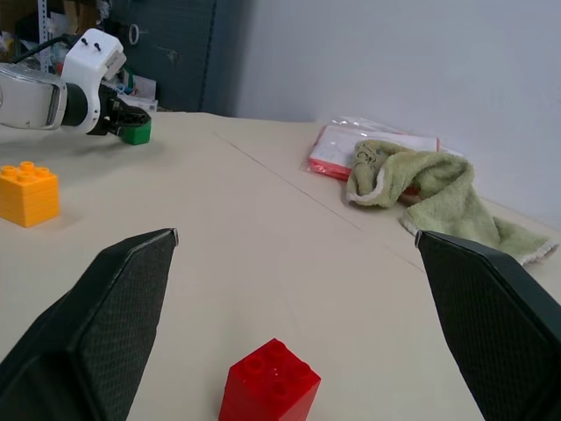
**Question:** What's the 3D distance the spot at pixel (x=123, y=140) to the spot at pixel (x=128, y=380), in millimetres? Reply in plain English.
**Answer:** The spot at pixel (x=123, y=140) and the spot at pixel (x=128, y=380) sit about 489 millimetres from each other.

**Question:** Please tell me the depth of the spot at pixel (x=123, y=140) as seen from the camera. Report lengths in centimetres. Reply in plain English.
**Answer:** Seen from the camera, the spot at pixel (x=123, y=140) lies at a depth of 49.7 centimetres.

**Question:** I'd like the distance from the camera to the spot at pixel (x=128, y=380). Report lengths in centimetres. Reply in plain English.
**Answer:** In this image, the depth of the spot at pixel (x=128, y=380) is roughly 6.8 centimetres.

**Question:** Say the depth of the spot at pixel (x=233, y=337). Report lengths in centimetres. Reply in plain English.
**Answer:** The camera sees the spot at pixel (x=233, y=337) at a depth of 21.8 centimetres.

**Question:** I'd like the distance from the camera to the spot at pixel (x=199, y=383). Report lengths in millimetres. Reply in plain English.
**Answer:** The distance from the camera to the spot at pixel (x=199, y=383) is 185 millimetres.

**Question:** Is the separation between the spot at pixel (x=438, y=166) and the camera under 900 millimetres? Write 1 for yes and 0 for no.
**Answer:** 1

